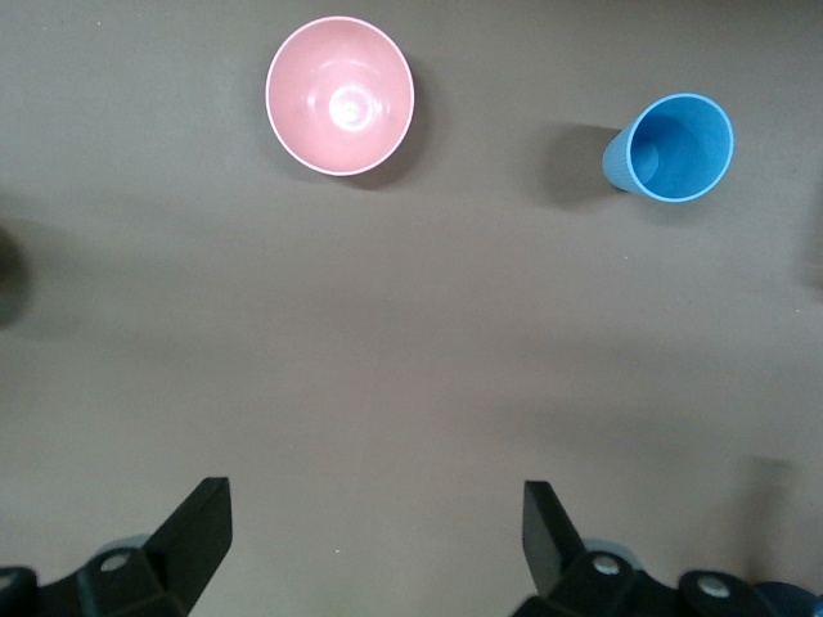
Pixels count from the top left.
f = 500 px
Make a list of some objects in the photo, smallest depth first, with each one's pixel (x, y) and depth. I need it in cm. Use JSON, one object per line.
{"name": "blue cup", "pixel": [679, 148], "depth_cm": 45.3}
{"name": "pink bowl", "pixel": [340, 91], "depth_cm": 48.6}

